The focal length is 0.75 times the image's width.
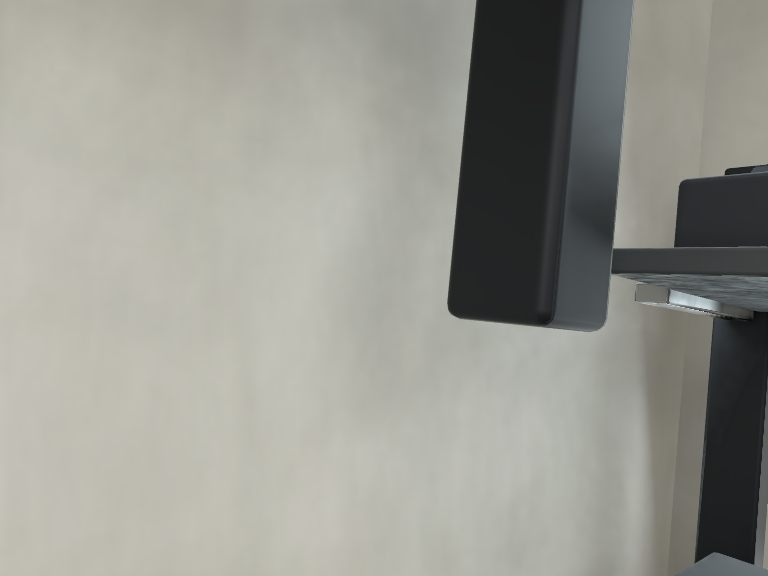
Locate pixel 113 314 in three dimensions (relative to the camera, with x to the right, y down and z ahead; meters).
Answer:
(-0.233, 0.023, 0.502)

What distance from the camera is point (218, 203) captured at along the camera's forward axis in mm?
564

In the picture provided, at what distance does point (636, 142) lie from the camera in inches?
46.23

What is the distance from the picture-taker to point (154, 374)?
0.528 metres

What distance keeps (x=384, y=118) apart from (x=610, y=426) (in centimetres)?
78.7

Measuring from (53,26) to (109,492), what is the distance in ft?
1.274

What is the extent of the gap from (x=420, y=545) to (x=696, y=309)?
1.786 ft

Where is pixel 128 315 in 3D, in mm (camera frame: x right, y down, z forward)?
(-224, 24, 510)

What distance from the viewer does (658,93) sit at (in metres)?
1.236

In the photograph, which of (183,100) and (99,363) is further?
(183,100)

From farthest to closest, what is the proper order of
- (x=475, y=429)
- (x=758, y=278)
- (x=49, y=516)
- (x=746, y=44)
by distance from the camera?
(x=746, y=44), (x=475, y=429), (x=758, y=278), (x=49, y=516)

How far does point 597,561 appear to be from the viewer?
113.0 cm

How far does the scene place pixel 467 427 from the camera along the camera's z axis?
0.839 m

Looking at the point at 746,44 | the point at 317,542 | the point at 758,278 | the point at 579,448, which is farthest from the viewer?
the point at 746,44

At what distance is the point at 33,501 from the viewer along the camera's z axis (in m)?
0.466

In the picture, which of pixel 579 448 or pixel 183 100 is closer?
pixel 183 100

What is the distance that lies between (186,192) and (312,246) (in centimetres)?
15.1

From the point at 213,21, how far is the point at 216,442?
406 mm

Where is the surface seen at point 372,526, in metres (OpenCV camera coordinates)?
(-0.014, 0.295, 0.719)

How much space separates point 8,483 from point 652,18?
1.335 m

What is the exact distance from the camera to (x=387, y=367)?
72.6 cm

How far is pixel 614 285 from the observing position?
1.133 meters

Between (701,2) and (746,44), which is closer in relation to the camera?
(701,2)
